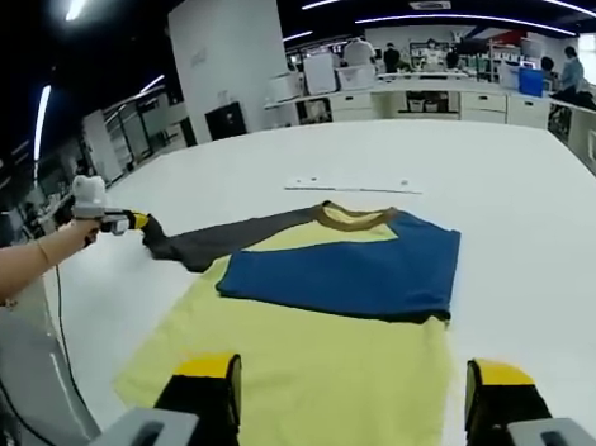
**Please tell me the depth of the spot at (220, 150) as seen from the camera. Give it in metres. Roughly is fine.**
Estimated at 1.18 m.

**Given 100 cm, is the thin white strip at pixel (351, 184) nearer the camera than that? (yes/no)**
Yes.

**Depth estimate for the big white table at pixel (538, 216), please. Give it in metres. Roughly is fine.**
Roughly 0.30 m.

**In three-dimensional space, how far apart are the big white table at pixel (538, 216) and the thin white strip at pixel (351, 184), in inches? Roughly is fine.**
It comes to 14 in.

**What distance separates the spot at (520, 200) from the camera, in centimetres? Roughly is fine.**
Its depth is about 34 cm.

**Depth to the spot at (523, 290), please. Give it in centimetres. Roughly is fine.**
About 21 cm from the camera.

